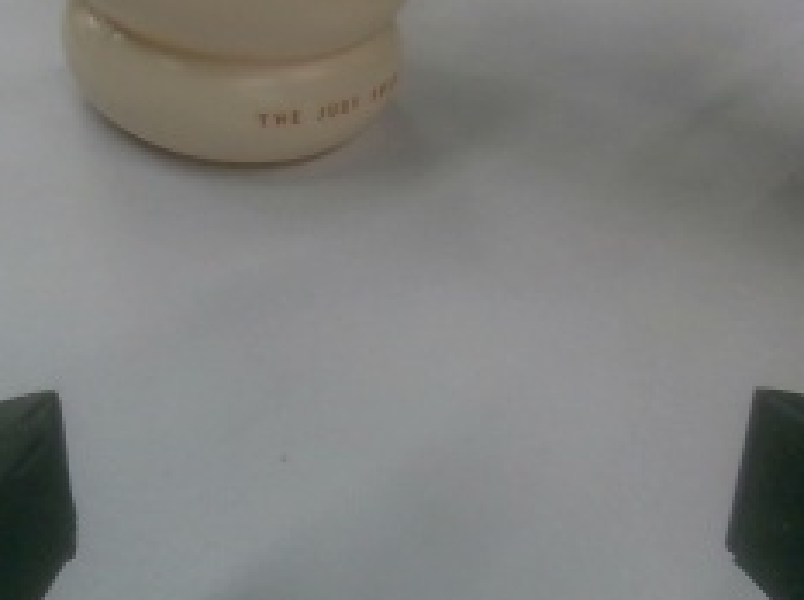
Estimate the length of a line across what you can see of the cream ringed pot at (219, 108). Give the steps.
Real size ~ 8.9 cm
Edge pixels: (74, 71), (387, 96)
Size in pixels = sqrt((387 - 74)**2 + (96 - 71)**2) = 314 px
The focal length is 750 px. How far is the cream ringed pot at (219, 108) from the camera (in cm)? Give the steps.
Distance from the camera = focal length * real size / size in pixels = 750 * 8.9 / 314 = 21.3 cm
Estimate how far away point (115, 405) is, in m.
0.164
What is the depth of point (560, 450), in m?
0.172
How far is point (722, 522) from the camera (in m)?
0.165
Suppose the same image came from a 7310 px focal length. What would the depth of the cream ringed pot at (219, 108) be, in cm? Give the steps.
Distance from the camera = focal length * real size / size in pixels = 7310 * 8.9 / 314 = 207.2 cm
